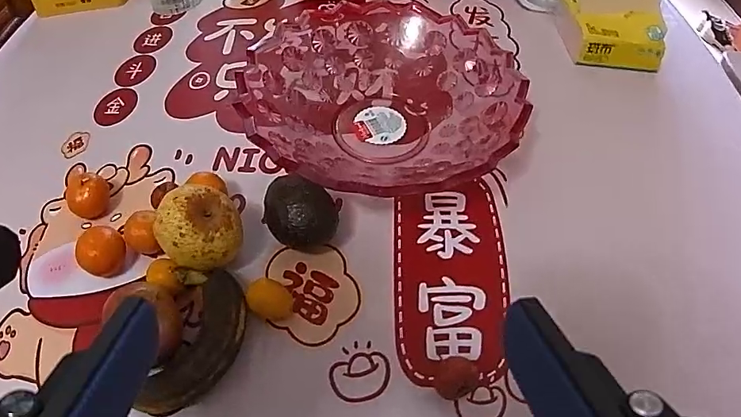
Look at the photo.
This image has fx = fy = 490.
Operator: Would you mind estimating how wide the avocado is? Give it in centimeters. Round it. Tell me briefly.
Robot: About 6 cm, judging by the image.
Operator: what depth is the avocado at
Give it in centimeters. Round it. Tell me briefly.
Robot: Roughly 38 cm from the viewpoint.
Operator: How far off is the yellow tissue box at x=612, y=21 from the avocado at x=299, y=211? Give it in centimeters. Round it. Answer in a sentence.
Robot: That's roughly 48 cm.
